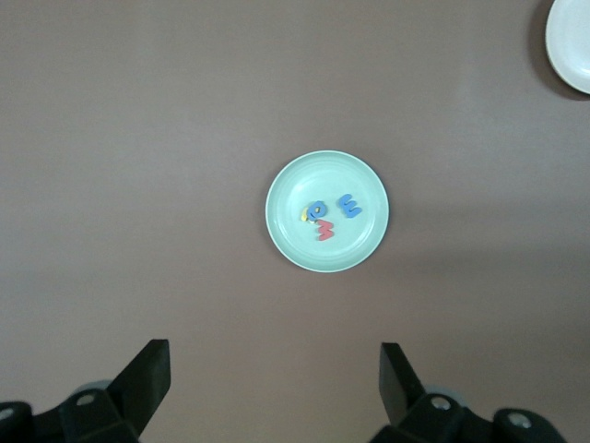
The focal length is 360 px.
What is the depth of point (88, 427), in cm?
9.0
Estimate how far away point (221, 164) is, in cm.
60.4
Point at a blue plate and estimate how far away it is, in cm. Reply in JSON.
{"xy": [320, 175], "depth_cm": 59.5}
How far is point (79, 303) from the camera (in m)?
0.644
